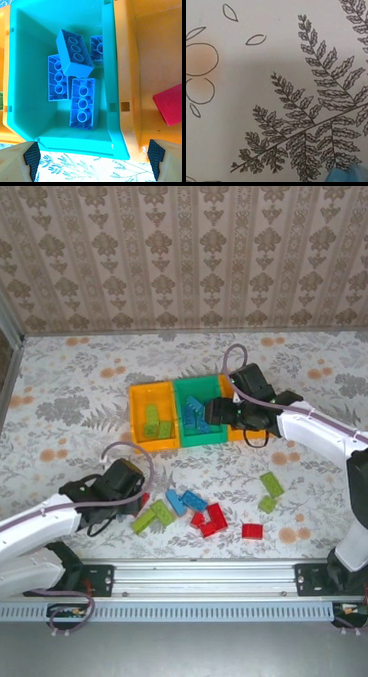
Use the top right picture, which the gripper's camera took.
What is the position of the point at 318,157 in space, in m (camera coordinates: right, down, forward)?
(0.014, 0.022, 0.116)

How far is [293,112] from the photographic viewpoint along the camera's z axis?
11.8 cm

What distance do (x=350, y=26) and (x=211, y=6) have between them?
0.151 feet

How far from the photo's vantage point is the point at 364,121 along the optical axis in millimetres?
114

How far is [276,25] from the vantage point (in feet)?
0.39

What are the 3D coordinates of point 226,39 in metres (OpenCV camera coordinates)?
(-0.016, -0.017, 0.121)

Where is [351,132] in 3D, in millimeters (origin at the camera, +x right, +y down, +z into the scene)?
(24, 14, 115)

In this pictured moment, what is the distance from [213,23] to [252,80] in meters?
0.02

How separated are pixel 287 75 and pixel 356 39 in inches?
1.01

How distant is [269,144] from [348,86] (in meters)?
0.03

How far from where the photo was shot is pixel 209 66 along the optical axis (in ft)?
0.40

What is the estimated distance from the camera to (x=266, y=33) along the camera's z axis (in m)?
0.12

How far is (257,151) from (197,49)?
0.04 m

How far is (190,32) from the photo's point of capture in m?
0.12

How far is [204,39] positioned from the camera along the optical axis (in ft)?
0.40

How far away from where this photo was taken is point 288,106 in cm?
11.8

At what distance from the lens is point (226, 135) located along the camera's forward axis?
0.12 m
